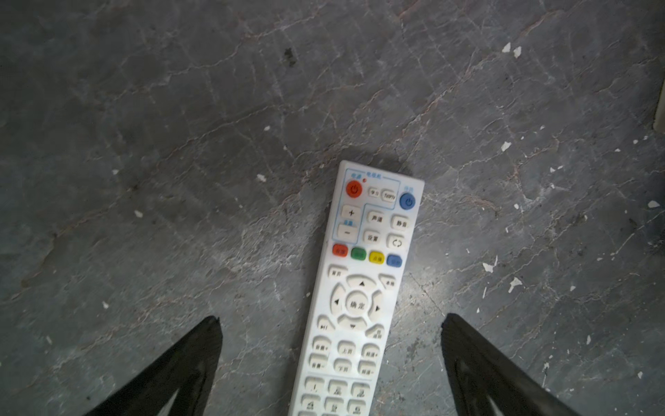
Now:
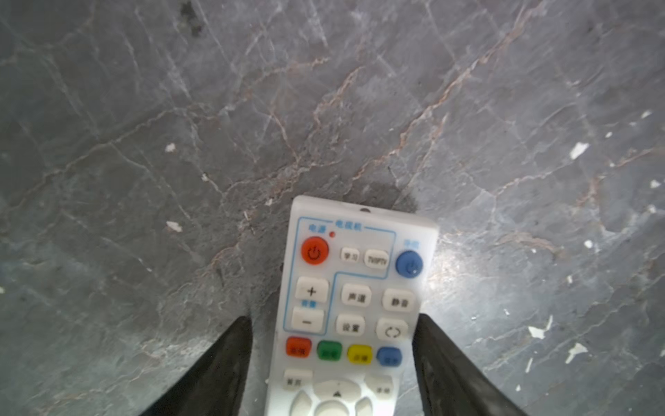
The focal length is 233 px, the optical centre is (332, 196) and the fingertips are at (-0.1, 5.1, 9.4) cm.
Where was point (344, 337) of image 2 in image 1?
[368, 245]
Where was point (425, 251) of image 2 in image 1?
[417, 194]
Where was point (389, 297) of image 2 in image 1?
[395, 220]
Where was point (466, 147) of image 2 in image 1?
[440, 139]
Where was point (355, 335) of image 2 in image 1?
[374, 243]
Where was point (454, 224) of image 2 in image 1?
[434, 187]
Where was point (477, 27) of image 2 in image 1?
[445, 73]
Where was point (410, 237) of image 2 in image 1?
[408, 185]
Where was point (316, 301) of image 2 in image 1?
[353, 220]
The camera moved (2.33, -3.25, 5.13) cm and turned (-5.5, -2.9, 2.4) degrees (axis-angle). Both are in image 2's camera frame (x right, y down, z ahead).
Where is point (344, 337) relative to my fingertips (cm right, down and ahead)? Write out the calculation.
Same point in image 1: (368, 245)
Lens distortion: small
With the camera's turn undone = (368, 245) rotated by (5.5, 2.9, -2.4) degrees = (381, 221)
Shift in y = 221 − 337 = -116 px
Pixels from centre = 221 − 196 = 25 px
Depth = (focal length × move down − pixels from centre × move ahead) / shift = (233 × (-3.25) − 25 × 5.13) / (-116) = (-757.25 − 128.25) / (-116) = -885.5 / (-116) = 7.6 cm
Right of the camera ≈ 0.4 cm
Down from the camera ≈ 4.3 cm
Offset = (right, down, depth) − fingertips = (0.4, 4.3, 7.6) − (-0.1, 5.1, 9.4) = (0.5, -0.8, -1.8) cm
Between the fingers? maybe
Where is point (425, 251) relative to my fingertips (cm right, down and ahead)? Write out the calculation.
Same point in image 1: (417, 194)
Lens distortion: small
With the camera's turn undone = (417, 194) rotated by (5.5, 2.9, -2.4) degrees = (431, 167)
Shift in y = 167 − 251 = -84 px
Pixels from centre = 167 − 196 = -29 px
Depth = (focal length × move down − pixels from centre × move ahead) / shift = (233 × (-3.25) − (-29) × 5.13) / (-84) = (-757.25 − (-148.77)) / (-84) = -608.48 / (-84) = 7.2 cm
Right of the camera = (x − centre x) × depth / focal length = (425 − 332) × 7.2 / 233 = 2.9 cm
Down from the camera = (y − centre y) × depth / focal length = (251 − 196) × 7.2 / 233 = 1.7 cm
Offset = (right, down, depth) − fingertips = (2.9, 1.7, 7.2) − (-0.1, 5.1, 9.4) = (3.0, -3.4, -2.2) cm
Between the fingers? no
